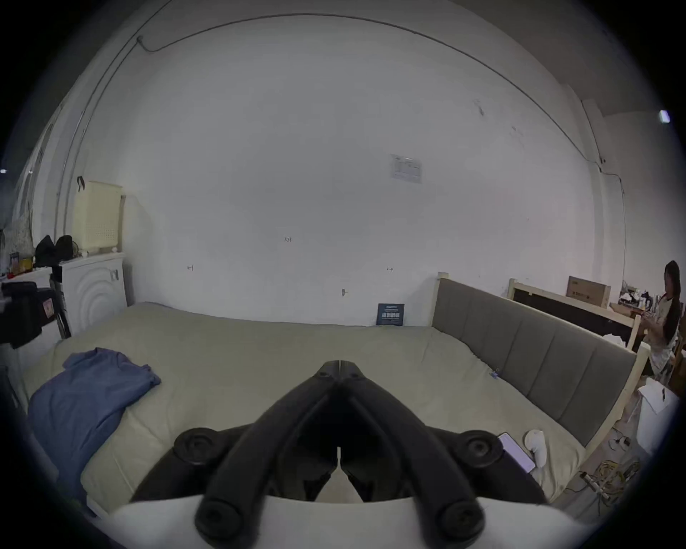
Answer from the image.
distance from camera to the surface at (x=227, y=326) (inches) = 37
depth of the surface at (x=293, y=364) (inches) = 28
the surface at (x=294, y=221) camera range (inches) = 43
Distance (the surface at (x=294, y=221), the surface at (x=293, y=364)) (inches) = 30
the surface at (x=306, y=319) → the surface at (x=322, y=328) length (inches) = 6
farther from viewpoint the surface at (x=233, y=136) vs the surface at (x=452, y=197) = surface at (x=452, y=197)
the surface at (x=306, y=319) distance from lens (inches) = 47
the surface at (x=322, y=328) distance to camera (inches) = 43
